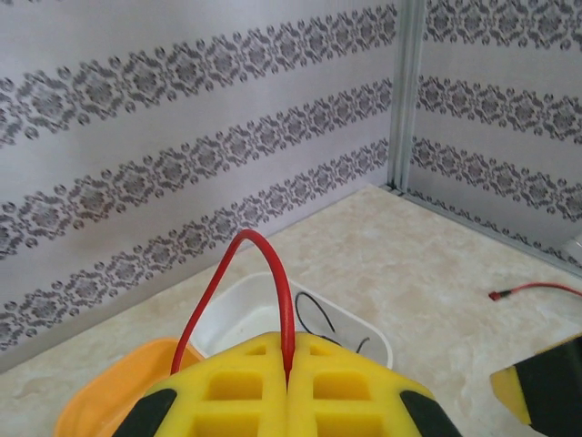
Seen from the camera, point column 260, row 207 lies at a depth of 68 centimetres.
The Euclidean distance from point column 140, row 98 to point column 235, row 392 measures 49 centimetres.
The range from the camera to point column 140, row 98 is 48 centimetres.
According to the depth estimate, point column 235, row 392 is 7 centimetres from the camera.
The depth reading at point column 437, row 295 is 56 centimetres.
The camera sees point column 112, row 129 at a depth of 47 centimetres.
